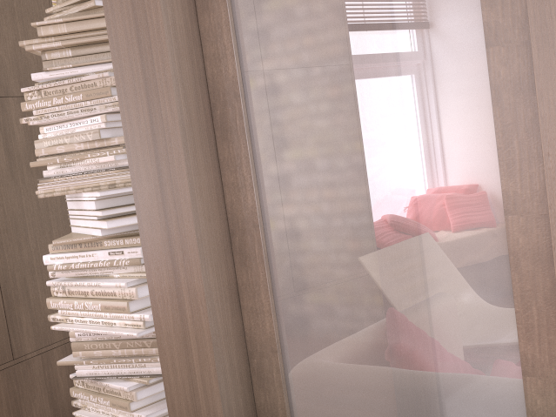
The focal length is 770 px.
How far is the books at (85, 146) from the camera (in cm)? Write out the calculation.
Endpoints: (35, 153), (124, 139)
Physical size ≈ 35.6 cm
Size in pixels = √((124 - 35)² + (153 - 139)²) = 90 px
Distance from the camera = focal length × physical size / size in pixels = 770 × 35.6 / 90 = 304.6 cm
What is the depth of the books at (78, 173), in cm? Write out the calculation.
Endpoints: (40, 179), (128, 167)
Physical size ≈ 35.5 cm
Size in pixels = √((128 - 40)² + (179 - 167)²) = 89 px
Distance from the camera = focal length × physical size / size in pixels = 770 × 35.5 / 89 = 307.1 cm
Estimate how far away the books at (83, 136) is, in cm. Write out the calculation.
Endpoints: (34, 144), (122, 130)
Physical size ≈ 35.5 cm
Size in pixels = √((122 - 34)² + (144 - 130)²) = 89 px
Distance from the camera = focal length × physical size / size in pixels = 770 × 35.5 / 89 = 307.1 cm
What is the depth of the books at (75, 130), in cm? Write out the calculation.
Endpoints: (38, 135), (121, 123)
Physical size ≈ 33.1 cm
Size in pixels = √((121 - 38)² + (135 - 123)²) = 84 px
Distance from the camera = focal length × physical size / size in pixels = 770 × 33.1 / 84 = 303.4 cm
